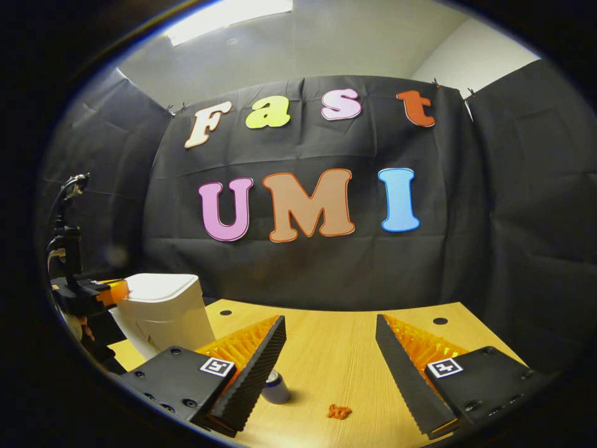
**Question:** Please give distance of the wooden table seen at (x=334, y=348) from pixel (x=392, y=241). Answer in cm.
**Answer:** My estimate is 48.2 centimetres.

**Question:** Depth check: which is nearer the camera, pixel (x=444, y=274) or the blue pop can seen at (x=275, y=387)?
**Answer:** Going with the blue pop can seen at (x=275, y=387).

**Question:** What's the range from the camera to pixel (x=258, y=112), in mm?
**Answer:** Roughly 861 millimetres from the viewpoint.

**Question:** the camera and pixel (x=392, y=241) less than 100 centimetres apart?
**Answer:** yes

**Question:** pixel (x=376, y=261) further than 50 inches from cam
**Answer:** no

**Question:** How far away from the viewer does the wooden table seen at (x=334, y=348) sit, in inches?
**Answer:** Estimated at 18.1 inches.

